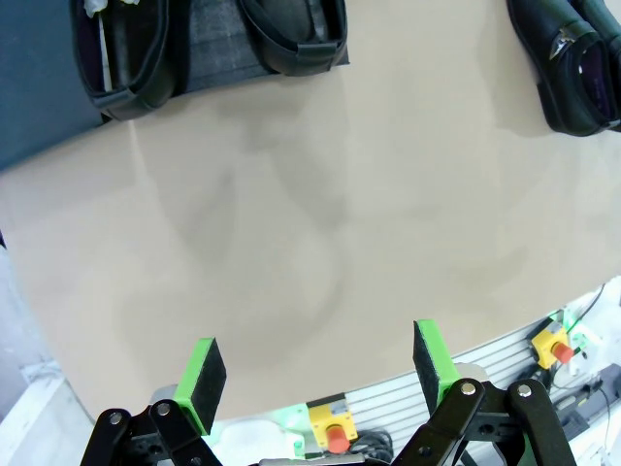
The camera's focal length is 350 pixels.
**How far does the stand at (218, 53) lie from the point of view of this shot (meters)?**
0.265

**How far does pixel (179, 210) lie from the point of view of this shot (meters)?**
0.359

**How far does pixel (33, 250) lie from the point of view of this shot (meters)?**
0.343

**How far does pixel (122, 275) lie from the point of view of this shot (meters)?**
0.368

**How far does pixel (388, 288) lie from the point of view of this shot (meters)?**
0.414

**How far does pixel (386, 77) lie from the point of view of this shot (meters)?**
0.350

